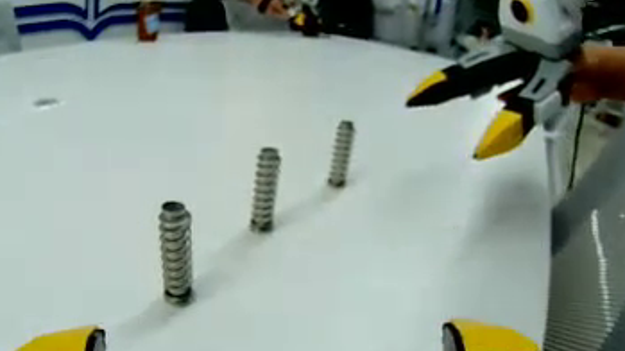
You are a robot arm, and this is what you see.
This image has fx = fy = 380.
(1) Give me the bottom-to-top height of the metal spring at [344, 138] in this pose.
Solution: Its top is 0.055 meters up.
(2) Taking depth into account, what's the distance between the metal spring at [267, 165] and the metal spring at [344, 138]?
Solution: Close to 0.099 meters.
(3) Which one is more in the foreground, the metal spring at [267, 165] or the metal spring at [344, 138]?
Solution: The metal spring at [267, 165] is the nearer one.
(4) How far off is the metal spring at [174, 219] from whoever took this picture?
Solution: 0.167 meters, roughly.
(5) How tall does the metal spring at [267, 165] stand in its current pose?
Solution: Its top is 0.056 meters up.
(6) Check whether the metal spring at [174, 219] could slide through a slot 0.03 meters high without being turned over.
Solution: No.
